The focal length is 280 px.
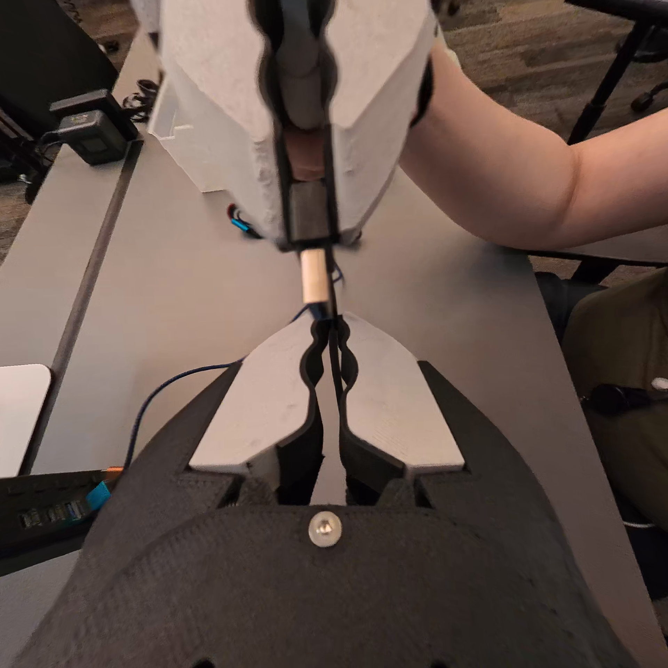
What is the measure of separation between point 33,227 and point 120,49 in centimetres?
295.8

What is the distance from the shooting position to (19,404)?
0.34m

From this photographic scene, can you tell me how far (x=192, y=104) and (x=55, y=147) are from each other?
274.8 centimetres

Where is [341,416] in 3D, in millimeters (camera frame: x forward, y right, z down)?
(77, 2, 23)

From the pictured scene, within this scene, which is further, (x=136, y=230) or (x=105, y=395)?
(x=136, y=230)

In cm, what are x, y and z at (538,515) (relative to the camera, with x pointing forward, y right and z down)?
(5.5, 4.0, 3.6)

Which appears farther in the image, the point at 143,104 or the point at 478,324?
the point at 143,104

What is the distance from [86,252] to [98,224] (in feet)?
0.18

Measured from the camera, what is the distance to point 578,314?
1.311 feet

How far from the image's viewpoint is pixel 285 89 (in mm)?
110

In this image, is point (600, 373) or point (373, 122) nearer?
point (373, 122)

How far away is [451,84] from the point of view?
0.18 metres

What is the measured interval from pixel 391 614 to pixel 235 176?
0.278ft

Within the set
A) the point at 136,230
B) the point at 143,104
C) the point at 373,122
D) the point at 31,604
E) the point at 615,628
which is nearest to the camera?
the point at 373,122

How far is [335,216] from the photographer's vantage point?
6.2 cm

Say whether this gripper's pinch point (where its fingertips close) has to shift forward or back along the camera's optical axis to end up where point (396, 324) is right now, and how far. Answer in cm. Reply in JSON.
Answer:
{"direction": "forward", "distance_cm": 17.8}

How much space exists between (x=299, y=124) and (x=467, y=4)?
2.79 m

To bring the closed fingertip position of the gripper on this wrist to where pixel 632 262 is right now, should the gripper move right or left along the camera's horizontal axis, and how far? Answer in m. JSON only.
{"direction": "right", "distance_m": 0.468}

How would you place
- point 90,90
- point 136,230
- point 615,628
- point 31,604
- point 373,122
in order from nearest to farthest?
point 373,122
point 615,628
point 31,604
point 136,230
point 90,90

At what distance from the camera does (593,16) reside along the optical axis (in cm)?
160.2

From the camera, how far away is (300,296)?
351mm

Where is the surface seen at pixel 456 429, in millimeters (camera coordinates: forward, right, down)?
(72, 31, 25)

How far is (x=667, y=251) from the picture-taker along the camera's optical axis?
0.43 metres

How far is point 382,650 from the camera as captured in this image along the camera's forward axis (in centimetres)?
3.8

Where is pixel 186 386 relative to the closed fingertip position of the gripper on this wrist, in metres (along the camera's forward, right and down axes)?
(0.181, -0.171, 0.070)

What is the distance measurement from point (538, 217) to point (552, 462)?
0.732 ft

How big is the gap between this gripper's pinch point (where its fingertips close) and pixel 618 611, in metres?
0.32
